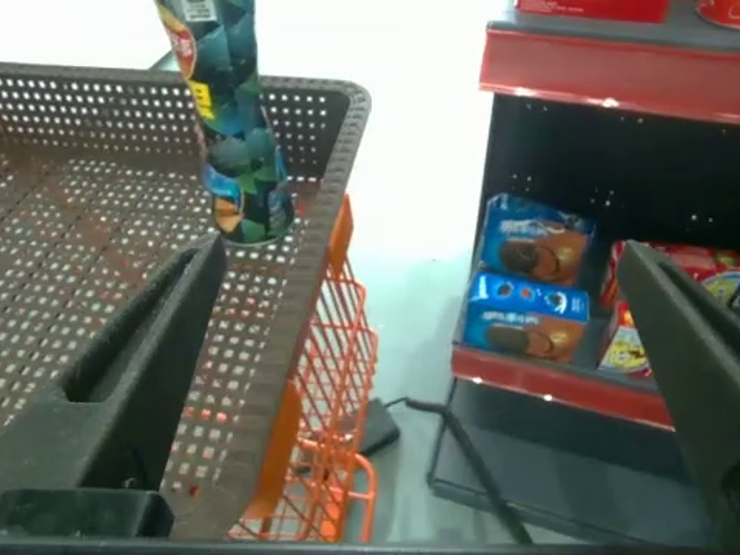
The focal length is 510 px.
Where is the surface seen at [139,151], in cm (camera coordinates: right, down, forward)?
(-21.0, -11.5, 46.3)

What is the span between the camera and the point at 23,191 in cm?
44.6

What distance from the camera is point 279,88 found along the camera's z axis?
1.359ft

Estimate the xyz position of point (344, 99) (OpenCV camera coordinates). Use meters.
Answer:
(-0.020, -0.144, 0.410)

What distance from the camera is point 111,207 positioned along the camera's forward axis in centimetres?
43.1

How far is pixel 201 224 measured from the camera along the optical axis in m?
0.418

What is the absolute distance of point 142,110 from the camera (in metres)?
0.441

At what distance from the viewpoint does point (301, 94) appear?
1.356ft

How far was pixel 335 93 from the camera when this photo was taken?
409 mm

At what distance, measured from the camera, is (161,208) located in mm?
427

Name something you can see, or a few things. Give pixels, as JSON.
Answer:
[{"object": "can", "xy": [241, 170]}]

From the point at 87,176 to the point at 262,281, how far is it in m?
0.208
